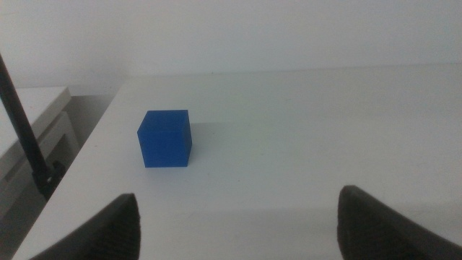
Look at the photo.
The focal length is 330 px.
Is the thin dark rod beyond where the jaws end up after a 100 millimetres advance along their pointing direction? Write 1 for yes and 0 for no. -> 1
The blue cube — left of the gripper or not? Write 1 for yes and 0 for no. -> 1
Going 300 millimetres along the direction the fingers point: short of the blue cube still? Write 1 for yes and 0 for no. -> 0
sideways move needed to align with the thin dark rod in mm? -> 269 millimetres to the left
